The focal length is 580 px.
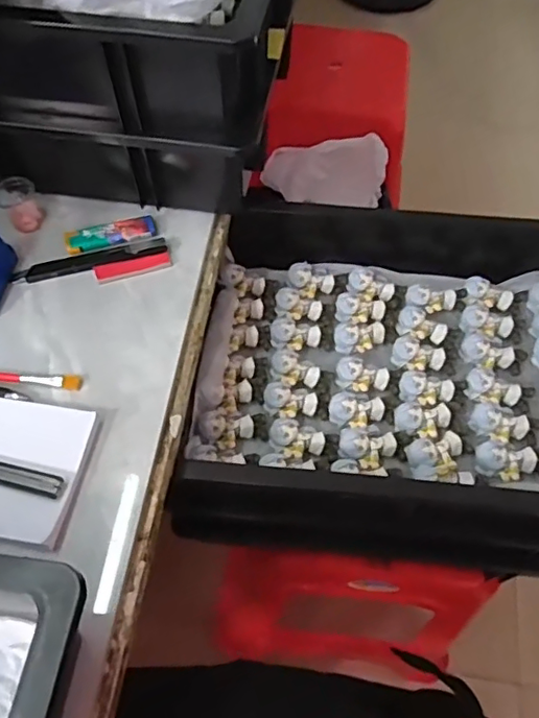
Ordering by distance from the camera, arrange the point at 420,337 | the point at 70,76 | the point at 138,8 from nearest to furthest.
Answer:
the point at 138,8 < the point at 70,76 < the point at 420,337

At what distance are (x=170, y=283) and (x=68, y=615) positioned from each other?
288 mm

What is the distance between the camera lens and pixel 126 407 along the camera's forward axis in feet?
1.41

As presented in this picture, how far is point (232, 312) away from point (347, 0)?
2.00m

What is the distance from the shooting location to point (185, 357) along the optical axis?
463 mm

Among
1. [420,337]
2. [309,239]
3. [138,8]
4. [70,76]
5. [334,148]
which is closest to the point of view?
[138,8]

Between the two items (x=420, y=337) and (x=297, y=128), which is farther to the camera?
(x=297, y=128)

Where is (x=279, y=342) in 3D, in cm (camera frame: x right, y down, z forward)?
(1.0, -1.6, 60.2)

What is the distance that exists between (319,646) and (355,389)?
0.65 m

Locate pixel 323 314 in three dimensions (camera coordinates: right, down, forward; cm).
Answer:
(5.7, -4.6, 61.6)

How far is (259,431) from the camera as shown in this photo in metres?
0.55

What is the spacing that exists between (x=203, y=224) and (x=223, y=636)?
0.81 m

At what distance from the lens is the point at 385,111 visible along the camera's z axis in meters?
1.16

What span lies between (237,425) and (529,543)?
276 millimetres

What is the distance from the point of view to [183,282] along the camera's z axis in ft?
1.61

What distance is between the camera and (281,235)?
0.66 meters

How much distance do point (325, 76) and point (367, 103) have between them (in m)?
0.10

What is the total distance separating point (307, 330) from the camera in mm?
600

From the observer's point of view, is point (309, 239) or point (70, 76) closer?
point (70, 76)

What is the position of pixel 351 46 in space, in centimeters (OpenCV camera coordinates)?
(15.5, -59.4, 112.2)

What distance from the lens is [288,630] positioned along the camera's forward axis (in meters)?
1.01

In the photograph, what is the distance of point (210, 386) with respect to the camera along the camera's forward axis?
553mm
